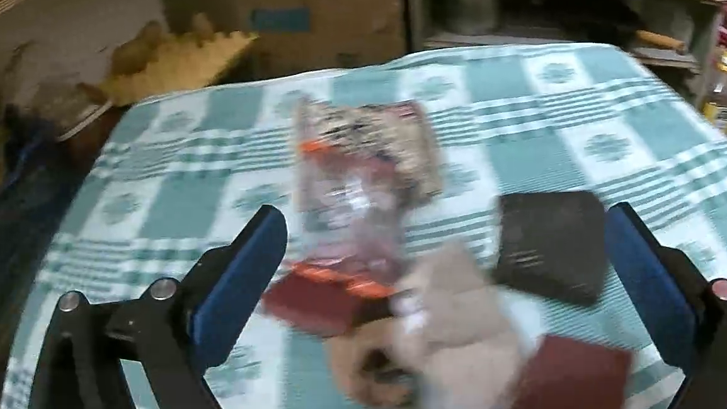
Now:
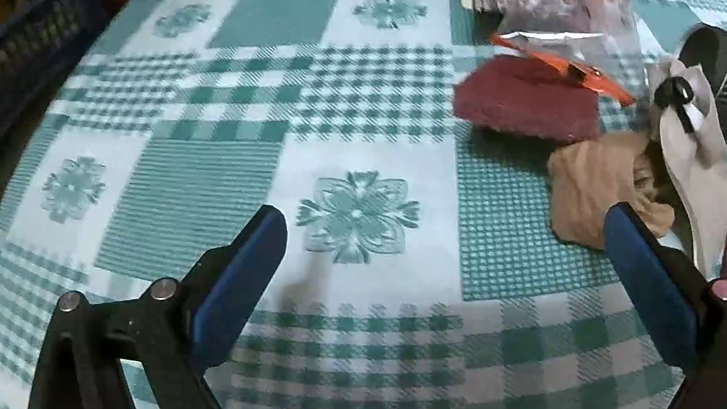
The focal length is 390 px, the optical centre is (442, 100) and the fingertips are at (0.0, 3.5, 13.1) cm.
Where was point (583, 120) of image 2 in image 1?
[340, 320]
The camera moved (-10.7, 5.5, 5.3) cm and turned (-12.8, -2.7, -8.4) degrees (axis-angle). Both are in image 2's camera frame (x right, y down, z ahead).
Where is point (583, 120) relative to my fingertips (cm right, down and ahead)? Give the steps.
Same point in image 1: (340, 320)
Lens distortion: too large to triangulate
Depth ≈ 13.8 cm
Right of the camera ≈ 5.2 cm
Down from the camera ≈ 0.7 cm
From the fingertips = (right, down, depth) − fingertips = (5.2, 0.7, 13.8) − (0.0, 3.5, 13.1) = (5.2, -2.8, 0.7) cm
If I closed now, would that point be between the fingertips? no
